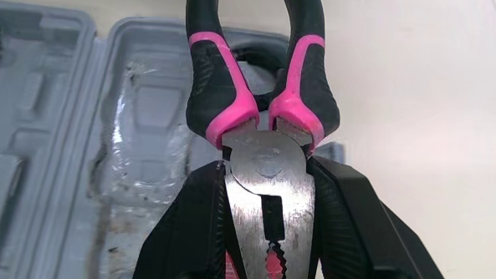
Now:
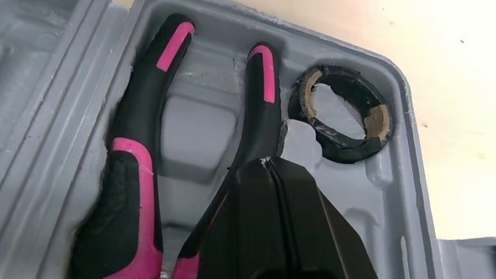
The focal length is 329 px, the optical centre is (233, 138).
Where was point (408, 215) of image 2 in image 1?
hidden
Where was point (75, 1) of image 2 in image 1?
[77, 39]
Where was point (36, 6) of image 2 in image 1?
[56, 46]
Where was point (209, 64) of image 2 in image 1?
[164, 62]
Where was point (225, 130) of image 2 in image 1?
[175, 102]
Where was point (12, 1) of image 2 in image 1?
[42, 46]
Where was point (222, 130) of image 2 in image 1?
[173, 103]
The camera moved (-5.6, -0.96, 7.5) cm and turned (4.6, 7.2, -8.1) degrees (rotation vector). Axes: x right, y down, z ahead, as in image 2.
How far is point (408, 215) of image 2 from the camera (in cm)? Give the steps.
Same point in image 1: hidden, so can't triangulate
Estimated depth ≈ 12.1 cm
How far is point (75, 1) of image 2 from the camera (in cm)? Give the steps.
Same point in image 1: (77, 39)
Lens distortion: small
Without the rotation = (77, 39) rotated by (-4.6, -7.2, 8.1) degrees = (42, 37)
Shift in y = 37 − 1 = 36 px
Pixels from centre = 37 − 138 = -101 px
Depth = (focal length × move down − pixels from centre × move ahead) ÷ shift = (329 × (-0.96) − (-101) × 7.5) ÷ 36 = (-315.84 − (-757.5)) ÷ 36 = 441.66 ÷ 36 = 12.3 cm
